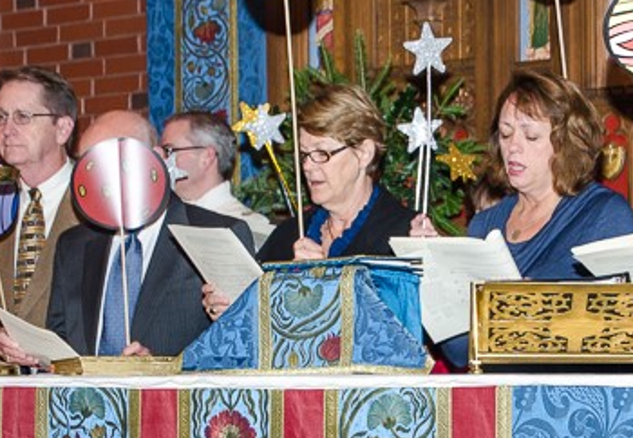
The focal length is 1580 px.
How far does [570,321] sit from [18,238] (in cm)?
268

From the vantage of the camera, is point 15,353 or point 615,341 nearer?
point 615,341

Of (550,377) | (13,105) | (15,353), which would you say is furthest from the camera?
(13,105)

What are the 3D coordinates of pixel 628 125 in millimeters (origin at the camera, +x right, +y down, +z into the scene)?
(1125, -338, 5663)

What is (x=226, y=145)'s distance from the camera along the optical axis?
5484mm

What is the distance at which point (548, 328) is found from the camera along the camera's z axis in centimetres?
244

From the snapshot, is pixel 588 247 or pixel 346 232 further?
pixel 346 232

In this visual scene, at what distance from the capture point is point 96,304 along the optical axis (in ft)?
13.4

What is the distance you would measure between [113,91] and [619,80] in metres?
2.24

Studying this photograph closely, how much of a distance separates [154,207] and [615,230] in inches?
40.6

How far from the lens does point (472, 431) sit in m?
2.37

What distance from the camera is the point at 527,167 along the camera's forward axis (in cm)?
363

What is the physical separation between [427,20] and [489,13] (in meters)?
0.24

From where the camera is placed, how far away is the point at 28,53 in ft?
23.1

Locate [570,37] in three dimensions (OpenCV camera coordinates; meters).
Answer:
(0.94, -0.67, 5.84)

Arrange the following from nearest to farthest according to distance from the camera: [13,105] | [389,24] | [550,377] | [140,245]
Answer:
[550,377], [140,245], [13,105], [389,24]

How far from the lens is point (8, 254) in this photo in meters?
4.84

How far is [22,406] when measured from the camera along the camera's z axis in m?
2.77

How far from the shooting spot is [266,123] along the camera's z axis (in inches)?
155

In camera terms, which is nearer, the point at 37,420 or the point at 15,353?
the point at 37,420

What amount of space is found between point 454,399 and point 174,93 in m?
4.27

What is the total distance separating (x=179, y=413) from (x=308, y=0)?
402 centimetres

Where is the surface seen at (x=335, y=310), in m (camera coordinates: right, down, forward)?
(0.03, 0.15, 2.63)
